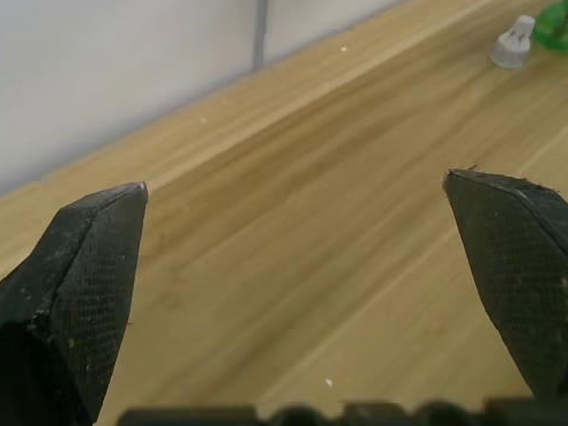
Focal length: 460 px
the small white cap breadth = 2.7 centimeters
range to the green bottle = 39.7 centimeters
